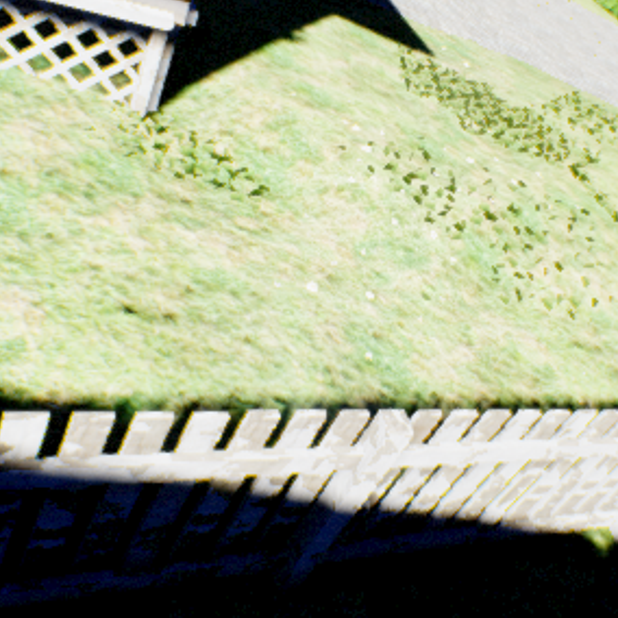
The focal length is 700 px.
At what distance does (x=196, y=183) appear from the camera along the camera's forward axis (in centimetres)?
565

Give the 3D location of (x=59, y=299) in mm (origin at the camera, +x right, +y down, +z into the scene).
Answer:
(-1434, -85, 4352)

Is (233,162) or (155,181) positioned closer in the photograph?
(155,181)

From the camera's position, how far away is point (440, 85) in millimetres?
8429

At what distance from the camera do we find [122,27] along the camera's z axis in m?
5.51

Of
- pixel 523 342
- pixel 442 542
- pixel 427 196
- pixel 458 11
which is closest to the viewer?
pixel 442 542

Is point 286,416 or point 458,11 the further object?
point 458,11

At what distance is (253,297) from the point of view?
4.97 meters

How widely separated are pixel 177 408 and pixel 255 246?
1.67m

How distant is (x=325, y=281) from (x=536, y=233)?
261 centimetres

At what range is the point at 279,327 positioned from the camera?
15.9ft

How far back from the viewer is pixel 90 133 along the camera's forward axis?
216 inches

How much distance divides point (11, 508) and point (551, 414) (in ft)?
7.31

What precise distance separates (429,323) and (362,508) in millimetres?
2484

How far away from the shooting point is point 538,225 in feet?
22.8

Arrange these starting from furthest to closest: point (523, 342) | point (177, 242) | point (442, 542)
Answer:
point (523, 342), point (177, 242), point (442, 542)

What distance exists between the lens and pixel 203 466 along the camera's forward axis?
2.69 m

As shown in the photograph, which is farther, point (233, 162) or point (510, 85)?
point (510, 85)

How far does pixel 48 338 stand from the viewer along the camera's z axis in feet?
13.6

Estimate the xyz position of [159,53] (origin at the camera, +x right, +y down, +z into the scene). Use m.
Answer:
(-1.21, -2.09, 5.64)

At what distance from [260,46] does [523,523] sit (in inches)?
216

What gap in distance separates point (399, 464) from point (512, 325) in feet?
11.0

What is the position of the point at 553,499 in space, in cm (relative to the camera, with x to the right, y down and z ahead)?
(142, 108, 405)
